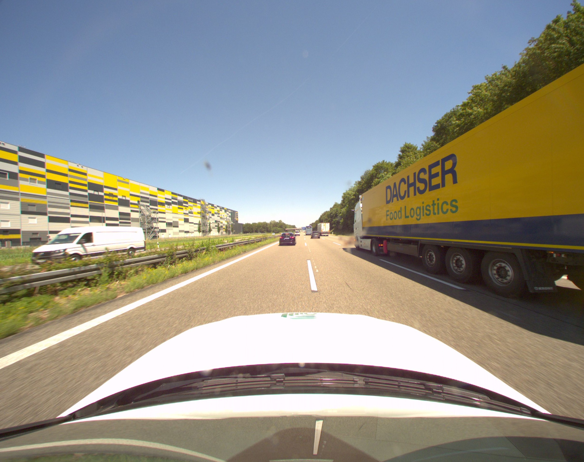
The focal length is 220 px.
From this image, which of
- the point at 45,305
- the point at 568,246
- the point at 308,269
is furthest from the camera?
the point at 308,269

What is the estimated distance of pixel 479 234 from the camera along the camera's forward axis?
5.31 meters

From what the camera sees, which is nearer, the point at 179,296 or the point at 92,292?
the point at 179,296

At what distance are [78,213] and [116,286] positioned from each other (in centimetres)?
10078

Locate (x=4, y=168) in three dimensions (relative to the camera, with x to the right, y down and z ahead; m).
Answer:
(-77.85, -16.10, 58.25)

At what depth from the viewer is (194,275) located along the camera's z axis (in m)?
7.75

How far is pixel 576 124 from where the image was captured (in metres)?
3.43

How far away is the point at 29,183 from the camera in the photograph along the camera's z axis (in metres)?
63.5

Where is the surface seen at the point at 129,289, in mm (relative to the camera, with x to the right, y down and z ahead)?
(-4453, 1585, 5842)

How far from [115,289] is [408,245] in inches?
387

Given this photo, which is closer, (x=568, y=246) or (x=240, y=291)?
(x=568, y=246)

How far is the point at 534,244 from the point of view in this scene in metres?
4.01

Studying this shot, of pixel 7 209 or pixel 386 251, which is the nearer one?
pixel 386 251

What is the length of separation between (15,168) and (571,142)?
3981 inches

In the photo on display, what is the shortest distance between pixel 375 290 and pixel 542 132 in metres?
4.31

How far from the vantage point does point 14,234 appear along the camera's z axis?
5966cm

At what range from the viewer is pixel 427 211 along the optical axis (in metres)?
7.41

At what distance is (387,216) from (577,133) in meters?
7.43

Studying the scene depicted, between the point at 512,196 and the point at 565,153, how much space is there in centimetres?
105

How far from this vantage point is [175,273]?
314 inches

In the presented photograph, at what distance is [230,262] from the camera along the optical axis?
431 inches

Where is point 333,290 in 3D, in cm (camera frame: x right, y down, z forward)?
(93, 150, 545)

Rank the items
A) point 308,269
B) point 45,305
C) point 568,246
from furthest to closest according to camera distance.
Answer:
point 308,269 → point 45,305 → point 568,246
